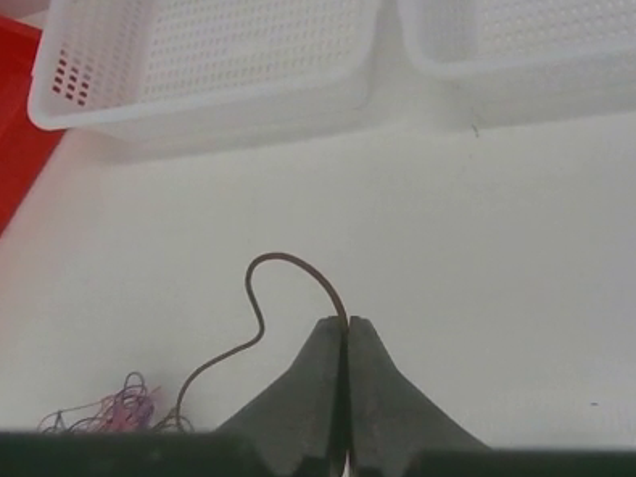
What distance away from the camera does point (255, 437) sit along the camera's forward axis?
7.7cm

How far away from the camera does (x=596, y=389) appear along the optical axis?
433 mm

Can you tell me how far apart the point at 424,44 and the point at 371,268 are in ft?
0.606

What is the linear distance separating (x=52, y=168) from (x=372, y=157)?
1.268 ft

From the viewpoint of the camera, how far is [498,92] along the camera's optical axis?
19.60 inches

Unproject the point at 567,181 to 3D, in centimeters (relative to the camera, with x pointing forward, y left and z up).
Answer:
(49.6, -20.0, 4.6)

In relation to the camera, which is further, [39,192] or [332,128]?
[39,192]

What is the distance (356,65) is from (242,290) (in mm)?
223

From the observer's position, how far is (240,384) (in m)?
0.531

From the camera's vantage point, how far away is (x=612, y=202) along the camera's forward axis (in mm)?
476

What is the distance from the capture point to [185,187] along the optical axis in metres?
0.644

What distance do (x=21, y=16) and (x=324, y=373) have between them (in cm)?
90.6

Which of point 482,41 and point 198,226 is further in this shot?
point 198,226

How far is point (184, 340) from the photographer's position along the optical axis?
57.8cm

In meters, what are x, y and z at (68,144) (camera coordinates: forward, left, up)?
(0.736, 0.286, 0.108)

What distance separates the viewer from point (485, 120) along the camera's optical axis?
1.783 feet

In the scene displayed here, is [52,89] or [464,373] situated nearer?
[464,373]

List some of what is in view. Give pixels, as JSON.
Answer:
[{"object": "dark strand", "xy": [250, 282]}]
